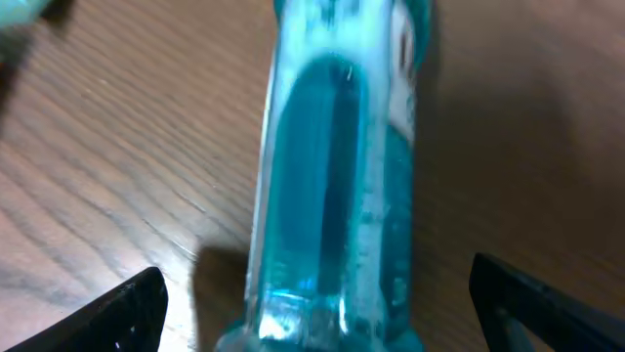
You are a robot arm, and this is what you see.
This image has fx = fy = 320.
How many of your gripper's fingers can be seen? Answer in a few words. Two fingers
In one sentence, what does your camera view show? A shiny, see-through teal object shaped like a bottle lies on a brown wood-grain surface, with dark fingertips at the lower corners and a bit of something teal at the top left.
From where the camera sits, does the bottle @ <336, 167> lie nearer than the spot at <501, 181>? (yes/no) yes
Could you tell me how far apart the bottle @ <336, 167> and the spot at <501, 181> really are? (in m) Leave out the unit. 0.083
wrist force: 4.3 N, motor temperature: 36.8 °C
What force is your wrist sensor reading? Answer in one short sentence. My wrist sensor reads 4.3 N.
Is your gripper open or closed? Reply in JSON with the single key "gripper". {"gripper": "open"}
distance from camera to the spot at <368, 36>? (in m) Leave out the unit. 0.072
